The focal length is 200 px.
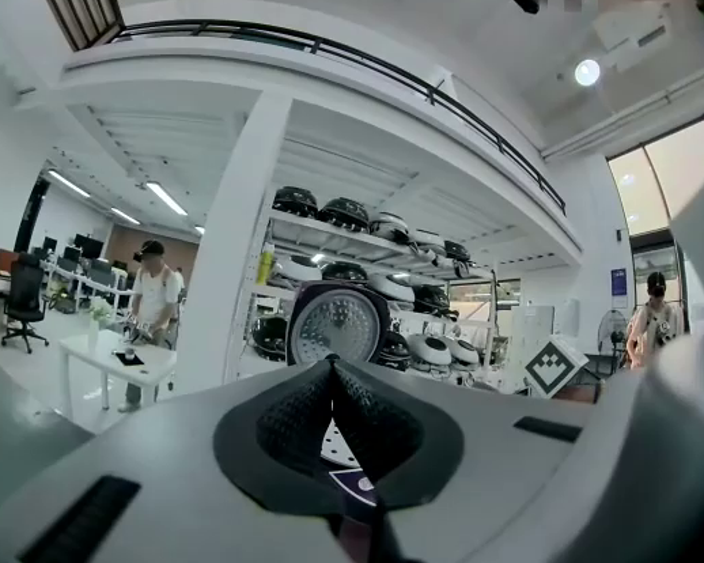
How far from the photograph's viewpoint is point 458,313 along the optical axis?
1.458 meters

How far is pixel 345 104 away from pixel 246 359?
70.51 inches

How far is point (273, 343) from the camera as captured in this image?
1.149m

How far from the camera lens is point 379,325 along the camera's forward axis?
54.6 cm

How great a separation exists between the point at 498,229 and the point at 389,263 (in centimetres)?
242.9

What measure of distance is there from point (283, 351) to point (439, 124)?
6.794ft

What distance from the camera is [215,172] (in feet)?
7.462

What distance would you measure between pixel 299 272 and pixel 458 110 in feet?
9.390

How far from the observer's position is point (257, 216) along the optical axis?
39.69 inches

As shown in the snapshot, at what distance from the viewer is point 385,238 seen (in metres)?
1.344

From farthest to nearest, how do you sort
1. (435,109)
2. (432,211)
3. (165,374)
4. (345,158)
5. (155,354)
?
1. (432,211)
2. (345,158)
3. (435,109)
4. (155,354)
5. (165,374)

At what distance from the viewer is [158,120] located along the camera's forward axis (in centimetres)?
122.7

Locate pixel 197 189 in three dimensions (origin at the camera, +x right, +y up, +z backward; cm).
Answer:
(-268.2, 158.9, -279.8)

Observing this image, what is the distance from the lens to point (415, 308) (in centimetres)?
154.1

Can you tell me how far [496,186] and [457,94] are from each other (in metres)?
2.141

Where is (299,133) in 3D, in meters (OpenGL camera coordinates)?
(-0.474, 1.407, -1.633)

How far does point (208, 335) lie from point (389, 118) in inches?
71.38

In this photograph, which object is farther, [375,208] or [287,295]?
[375,208]

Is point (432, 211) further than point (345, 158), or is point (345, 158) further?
point (432, 211)

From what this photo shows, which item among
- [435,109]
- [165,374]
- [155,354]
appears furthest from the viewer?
[435,109]

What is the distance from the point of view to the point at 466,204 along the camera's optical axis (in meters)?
2.499

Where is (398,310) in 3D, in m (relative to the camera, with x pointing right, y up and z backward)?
(0.299, -0.187, -1.310)
